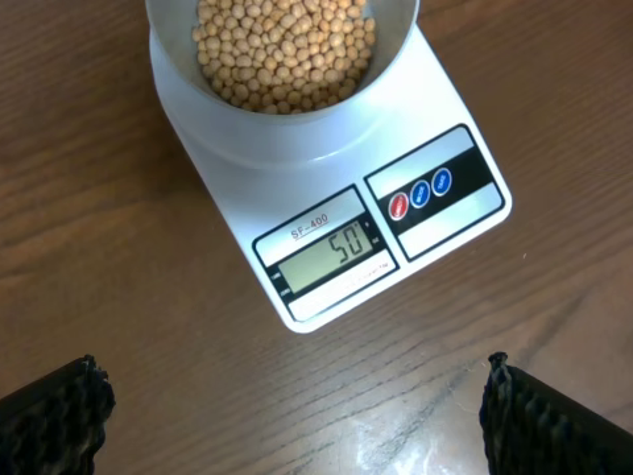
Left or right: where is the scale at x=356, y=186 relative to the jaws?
The lateral correction needed for the scale at x=356, y=186 is to the right.
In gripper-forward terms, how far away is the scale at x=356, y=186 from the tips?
The axial distance from the jaws to the scale at x=356, y=186 is 0.160 metres.
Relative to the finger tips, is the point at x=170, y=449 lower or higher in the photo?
The point at x=170, y=449 is lower in the photo.
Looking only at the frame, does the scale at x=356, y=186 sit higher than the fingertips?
Yes.
